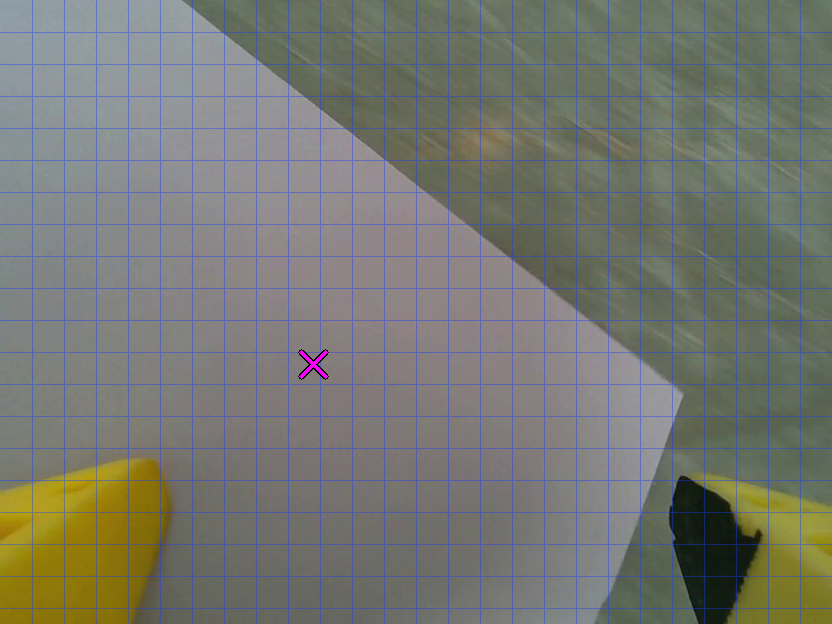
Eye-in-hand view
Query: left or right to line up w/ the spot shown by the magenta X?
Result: Left
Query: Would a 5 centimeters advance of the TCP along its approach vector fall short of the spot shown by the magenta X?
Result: No
